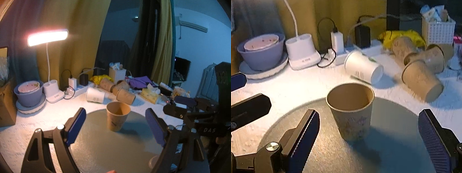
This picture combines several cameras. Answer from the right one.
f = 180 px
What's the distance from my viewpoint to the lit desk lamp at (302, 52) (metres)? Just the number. 0.538
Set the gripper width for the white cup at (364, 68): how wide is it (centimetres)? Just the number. 5.7
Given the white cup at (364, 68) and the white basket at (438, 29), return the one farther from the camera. white basket
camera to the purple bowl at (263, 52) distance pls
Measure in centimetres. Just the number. 43.0
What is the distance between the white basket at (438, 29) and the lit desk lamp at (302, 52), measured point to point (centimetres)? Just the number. 43.9
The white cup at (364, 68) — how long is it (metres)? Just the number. 0.100
